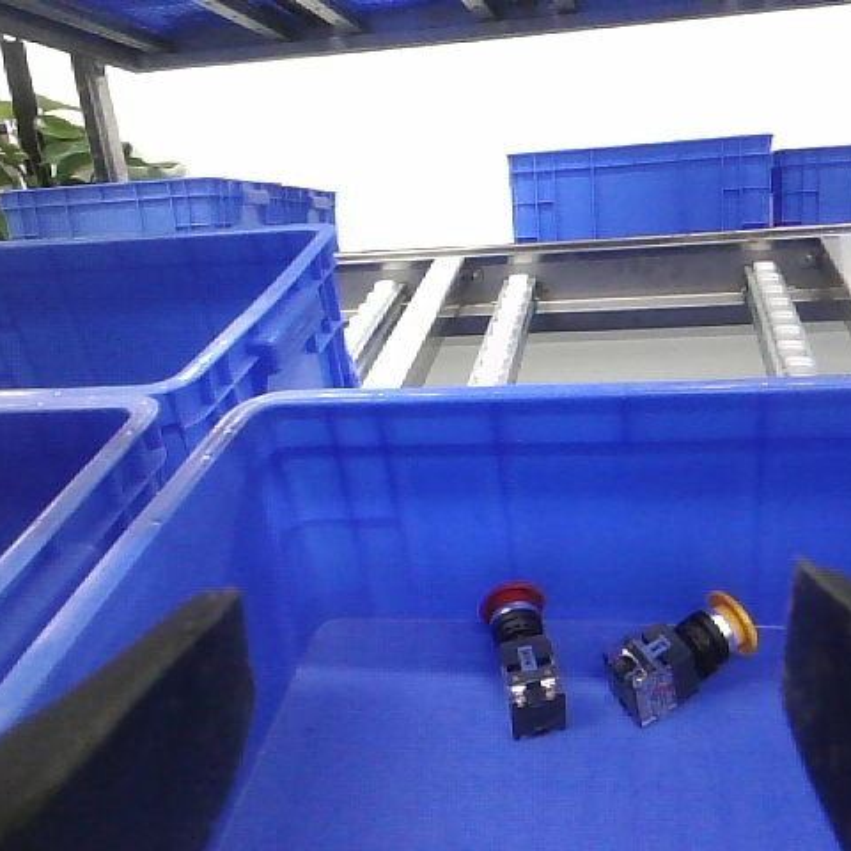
How far sideways must you move the gripper to be aligned with the blue bin @ <364, 515>? A rough figure will do.

Left 84mm.

Tell me the distance from the viewpoint to the blue bin @ <364, 515>. A rough figure will do.

512mm.

